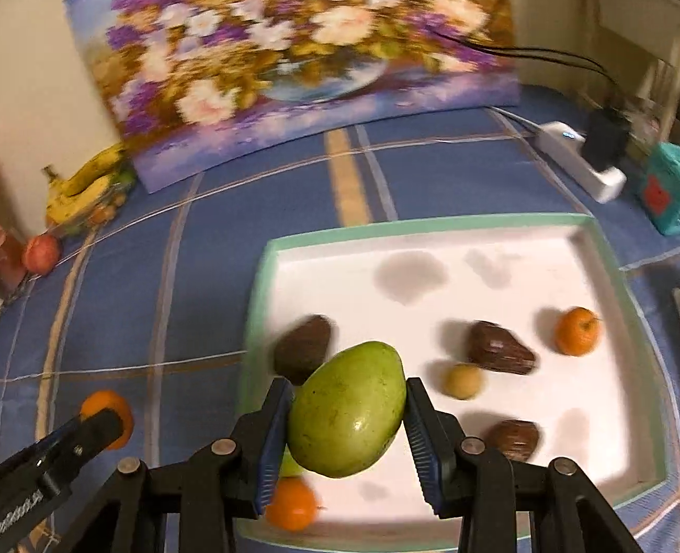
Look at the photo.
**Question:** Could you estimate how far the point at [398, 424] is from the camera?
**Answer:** The point at [398, 424] sits about 9.7 cm away.

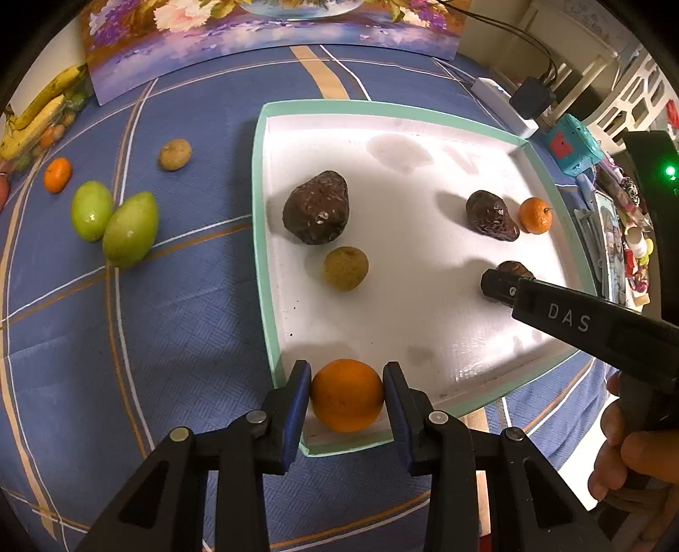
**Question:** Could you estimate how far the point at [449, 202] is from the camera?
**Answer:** The point at [449, 202] sits about 18.7 cm away.

